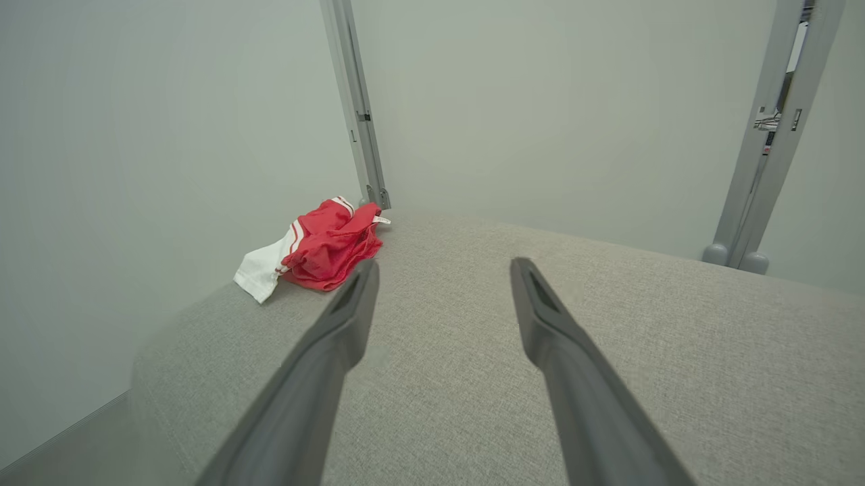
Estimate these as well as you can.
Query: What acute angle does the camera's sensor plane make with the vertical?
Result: approximately 28 deg
